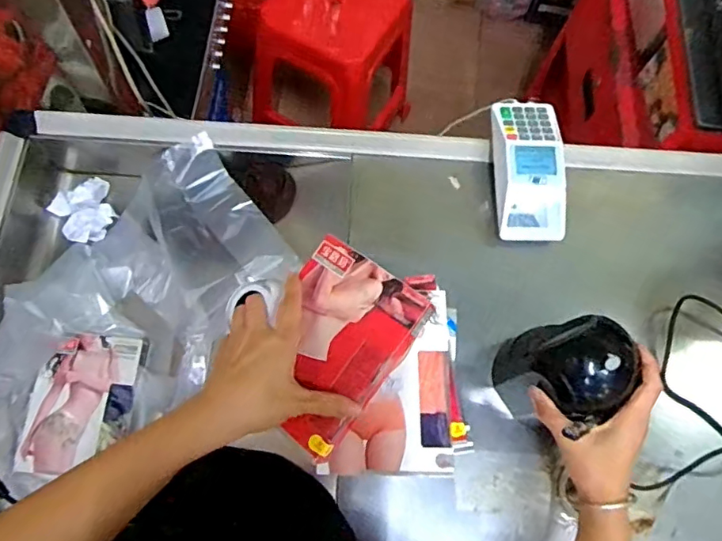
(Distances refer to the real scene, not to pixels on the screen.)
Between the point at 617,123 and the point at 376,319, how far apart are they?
81.1 cm

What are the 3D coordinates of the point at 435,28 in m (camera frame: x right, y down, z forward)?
(0.198, -0.655, 1.489)

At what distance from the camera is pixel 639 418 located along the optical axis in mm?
508

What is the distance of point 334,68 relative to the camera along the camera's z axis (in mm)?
1257

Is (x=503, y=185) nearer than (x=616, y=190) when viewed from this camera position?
Yes

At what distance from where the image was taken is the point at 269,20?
119.7 centimetres

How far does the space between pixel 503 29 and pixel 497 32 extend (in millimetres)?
18

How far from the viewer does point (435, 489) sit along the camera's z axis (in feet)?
1.905

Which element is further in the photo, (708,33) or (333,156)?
(708,33)

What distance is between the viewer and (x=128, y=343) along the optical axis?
25.72 inches

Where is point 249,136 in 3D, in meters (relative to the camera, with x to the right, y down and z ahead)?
(-0.146, -0.176, 0.707)

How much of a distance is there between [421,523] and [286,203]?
1.357ft

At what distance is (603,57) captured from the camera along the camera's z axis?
3.678 ft

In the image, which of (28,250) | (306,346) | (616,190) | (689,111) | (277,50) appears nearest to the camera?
(306,346)

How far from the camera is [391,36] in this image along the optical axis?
1.264 m

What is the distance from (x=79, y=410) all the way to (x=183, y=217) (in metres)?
0.264

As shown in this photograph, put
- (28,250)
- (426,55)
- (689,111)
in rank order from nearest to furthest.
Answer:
(28,250) < (689,111) < (426,55)

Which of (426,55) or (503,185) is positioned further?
(426,55)

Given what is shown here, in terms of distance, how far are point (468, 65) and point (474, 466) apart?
1.299 metres

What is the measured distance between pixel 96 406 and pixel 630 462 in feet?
1.848

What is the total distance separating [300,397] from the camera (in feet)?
1.408

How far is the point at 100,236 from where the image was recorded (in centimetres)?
70.6

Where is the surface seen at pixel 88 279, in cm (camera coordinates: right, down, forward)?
(-34.0, 1.1, 66.1)
